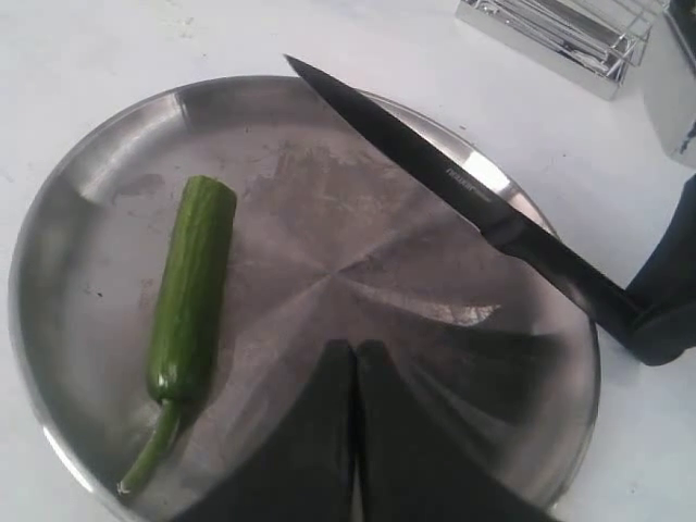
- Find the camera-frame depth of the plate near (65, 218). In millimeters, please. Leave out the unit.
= 226
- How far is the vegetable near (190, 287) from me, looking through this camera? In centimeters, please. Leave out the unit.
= 20.9
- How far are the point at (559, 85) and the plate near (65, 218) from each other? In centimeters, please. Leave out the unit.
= 38.1
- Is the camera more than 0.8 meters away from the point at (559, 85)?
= no
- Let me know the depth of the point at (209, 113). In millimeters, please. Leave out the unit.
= 288
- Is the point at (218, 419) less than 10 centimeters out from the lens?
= no
